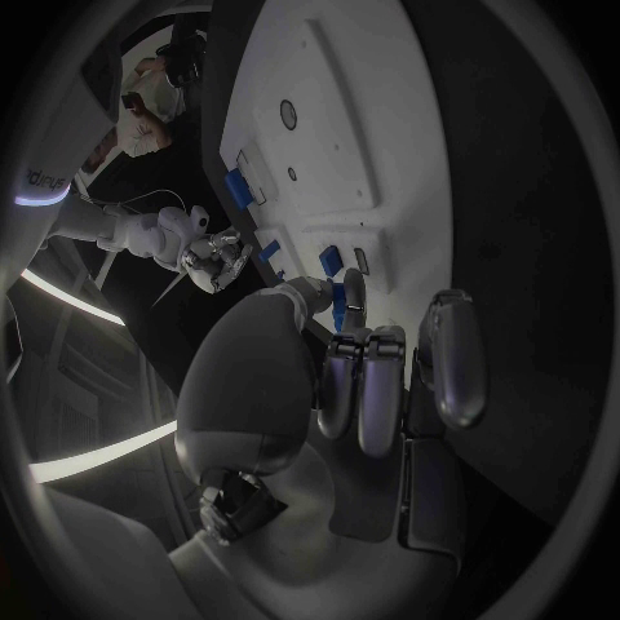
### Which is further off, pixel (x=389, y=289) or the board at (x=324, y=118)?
pixel (x=389, y=289)

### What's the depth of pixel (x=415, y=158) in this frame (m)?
0.082 meters

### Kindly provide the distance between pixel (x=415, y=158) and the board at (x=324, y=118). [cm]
6.8 centimeters

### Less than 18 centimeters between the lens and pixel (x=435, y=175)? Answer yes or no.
yes

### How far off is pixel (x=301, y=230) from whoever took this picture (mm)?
244 millimeters

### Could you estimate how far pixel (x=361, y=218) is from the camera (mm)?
148 millimeters

